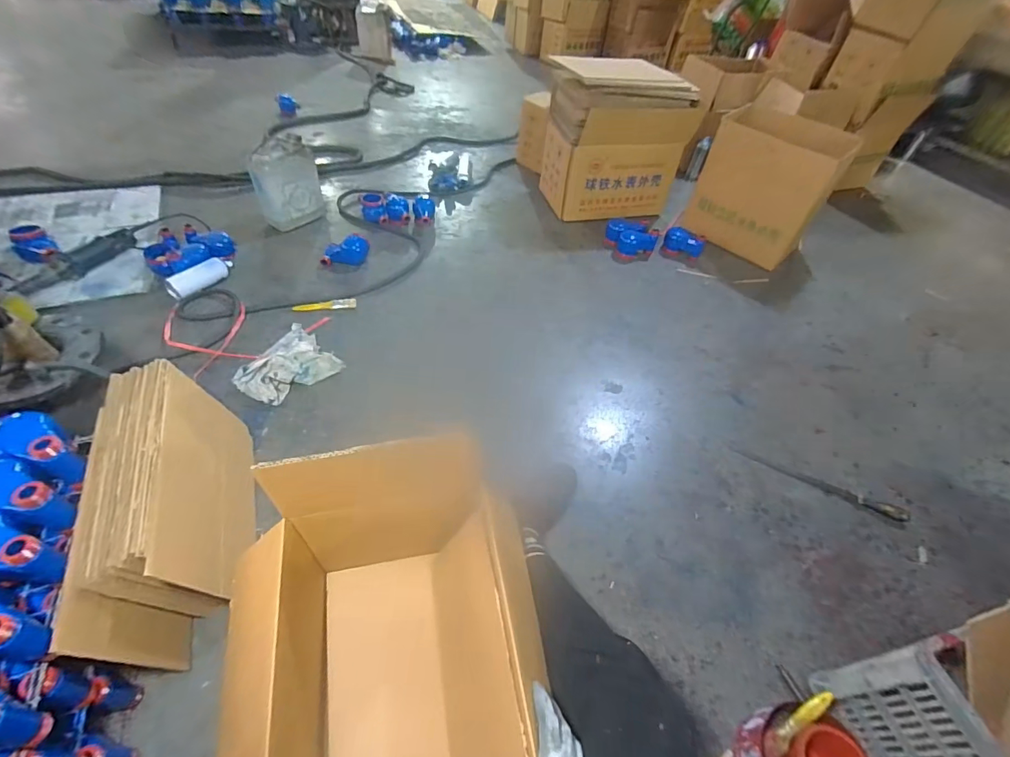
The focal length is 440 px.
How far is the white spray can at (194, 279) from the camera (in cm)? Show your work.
Edges: (167, 292), (230, 263)
Physical span ≈ 19.9 cm
Span in pixels = √((230 - 167)² + (292 - 263)²) = 69 px
Distance from the camera = focal length · physical span / span in pixels = 440 · 19.9 / 69 = 126.9 cm
